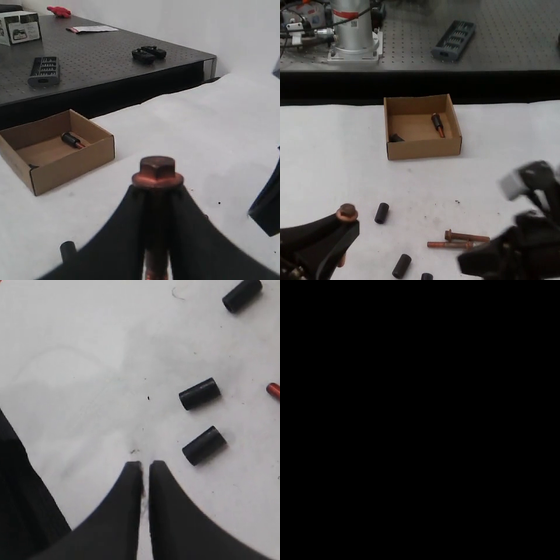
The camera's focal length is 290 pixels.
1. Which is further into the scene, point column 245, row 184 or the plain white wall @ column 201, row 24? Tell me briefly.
I'd go with the plain white wall @ column 201, row 24.
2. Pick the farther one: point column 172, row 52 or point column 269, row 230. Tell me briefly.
Point column 172, row 52 is more distant.
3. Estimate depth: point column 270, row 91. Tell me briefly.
The camera is 815 mm from point column 270, row 91.
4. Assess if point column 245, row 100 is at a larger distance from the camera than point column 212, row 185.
yep
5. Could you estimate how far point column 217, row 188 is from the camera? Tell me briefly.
That's 458 mm.
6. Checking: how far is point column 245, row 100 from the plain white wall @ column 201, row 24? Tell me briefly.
The distance is about 341 mm.
